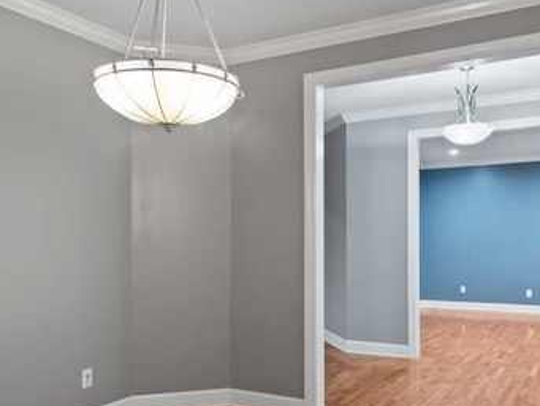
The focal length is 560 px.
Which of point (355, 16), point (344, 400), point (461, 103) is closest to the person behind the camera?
point (355, 16)

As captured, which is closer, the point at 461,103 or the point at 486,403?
the point at 486,403

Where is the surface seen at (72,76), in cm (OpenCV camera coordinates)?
(-130, -82, 382)

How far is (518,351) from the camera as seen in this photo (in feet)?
20.3

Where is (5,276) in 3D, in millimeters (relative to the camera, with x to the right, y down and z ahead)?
(-1544, 438, 3334)

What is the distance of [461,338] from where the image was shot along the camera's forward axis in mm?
7092

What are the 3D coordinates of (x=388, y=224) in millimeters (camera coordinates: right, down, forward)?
(1371, 251, 6327)

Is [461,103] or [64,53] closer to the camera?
[64,53]

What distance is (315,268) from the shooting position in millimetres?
3974

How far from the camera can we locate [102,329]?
3923 mm

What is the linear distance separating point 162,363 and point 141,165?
149cm

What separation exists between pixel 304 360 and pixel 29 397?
1.81 meters

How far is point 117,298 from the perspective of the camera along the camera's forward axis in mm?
4051

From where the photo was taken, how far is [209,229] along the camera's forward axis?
4.33 meters

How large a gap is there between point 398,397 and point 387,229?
234 centimetres

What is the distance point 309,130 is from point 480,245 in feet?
22.8

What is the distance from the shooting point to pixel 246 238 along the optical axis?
429 centimetres

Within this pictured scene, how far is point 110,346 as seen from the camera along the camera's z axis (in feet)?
13.0

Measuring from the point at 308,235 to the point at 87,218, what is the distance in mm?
1523

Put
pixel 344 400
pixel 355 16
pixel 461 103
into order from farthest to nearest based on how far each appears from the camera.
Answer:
pixel 461 103 > pixel 344 400 > pixel 355 16

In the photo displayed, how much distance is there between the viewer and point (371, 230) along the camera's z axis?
21.1ft

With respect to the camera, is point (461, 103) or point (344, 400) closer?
point (344, 400)

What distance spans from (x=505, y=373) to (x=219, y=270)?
118 inches
